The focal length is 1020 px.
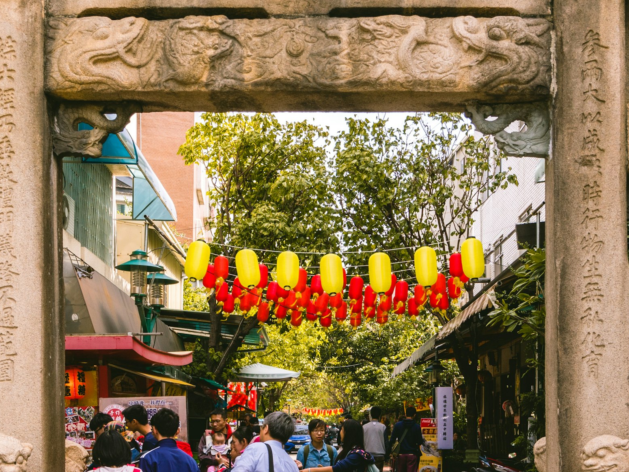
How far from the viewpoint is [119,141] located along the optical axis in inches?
775

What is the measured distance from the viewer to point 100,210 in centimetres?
2363

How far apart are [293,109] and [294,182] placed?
53.8 ft

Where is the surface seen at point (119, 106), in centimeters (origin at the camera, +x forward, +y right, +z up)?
(776, -148, 97)

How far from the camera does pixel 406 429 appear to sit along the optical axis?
22.9 meters

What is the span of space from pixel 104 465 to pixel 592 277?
13.0 feet

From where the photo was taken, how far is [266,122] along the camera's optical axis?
2498 centimetres

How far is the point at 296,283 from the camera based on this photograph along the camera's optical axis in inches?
649

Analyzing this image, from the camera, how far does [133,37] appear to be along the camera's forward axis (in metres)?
7.53

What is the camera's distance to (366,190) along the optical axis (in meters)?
27.3

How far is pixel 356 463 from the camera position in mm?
10801

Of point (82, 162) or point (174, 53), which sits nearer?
point (174, 53)

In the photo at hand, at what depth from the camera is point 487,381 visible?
26940 mm

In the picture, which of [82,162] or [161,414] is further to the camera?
[82,162]

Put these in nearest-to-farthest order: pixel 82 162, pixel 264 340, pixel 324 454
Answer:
pixel 324 454 → pixel 82 162 → pixel 264 340

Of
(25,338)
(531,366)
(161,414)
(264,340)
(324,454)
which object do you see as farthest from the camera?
(264,340)

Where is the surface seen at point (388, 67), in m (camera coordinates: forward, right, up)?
(7.52, 0.53, 1.22)

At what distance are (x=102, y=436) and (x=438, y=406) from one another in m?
16.7

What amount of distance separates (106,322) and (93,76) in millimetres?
9557

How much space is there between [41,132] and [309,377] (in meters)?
46.9

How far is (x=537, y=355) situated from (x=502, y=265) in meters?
10.2

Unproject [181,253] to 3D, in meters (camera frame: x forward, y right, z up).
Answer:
(39.38, -5.16, -0.71)

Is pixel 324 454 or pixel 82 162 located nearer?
pixel 324 454
